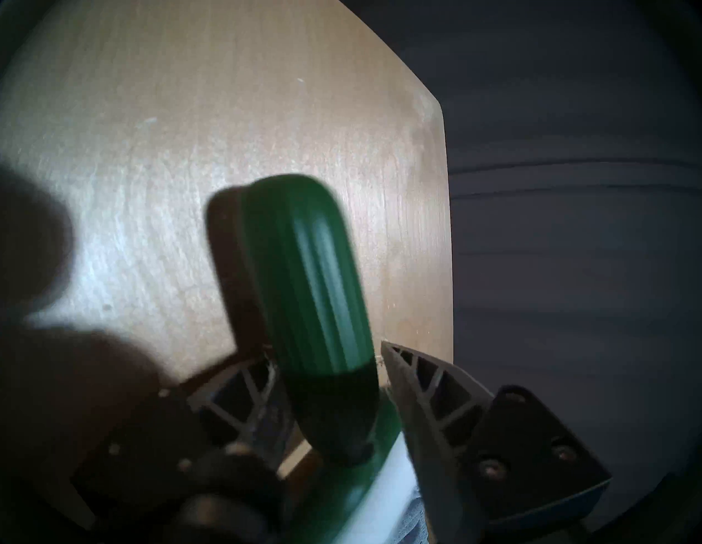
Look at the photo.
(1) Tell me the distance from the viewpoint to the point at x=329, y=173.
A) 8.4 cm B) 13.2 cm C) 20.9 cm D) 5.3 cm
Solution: B)
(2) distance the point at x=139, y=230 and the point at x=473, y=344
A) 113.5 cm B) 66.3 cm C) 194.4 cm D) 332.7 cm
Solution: A)
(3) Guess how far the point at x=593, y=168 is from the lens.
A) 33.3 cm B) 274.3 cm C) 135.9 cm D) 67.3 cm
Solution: D)
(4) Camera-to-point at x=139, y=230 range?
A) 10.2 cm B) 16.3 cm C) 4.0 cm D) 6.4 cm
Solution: D)
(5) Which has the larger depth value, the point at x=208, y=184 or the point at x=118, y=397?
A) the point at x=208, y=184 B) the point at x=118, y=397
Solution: A)
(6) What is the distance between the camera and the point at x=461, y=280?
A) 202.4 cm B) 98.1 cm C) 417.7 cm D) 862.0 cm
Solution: B)
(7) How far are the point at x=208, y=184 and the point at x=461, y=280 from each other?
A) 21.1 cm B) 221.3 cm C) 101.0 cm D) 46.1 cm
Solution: C)
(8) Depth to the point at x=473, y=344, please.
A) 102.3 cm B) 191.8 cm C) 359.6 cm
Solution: A)
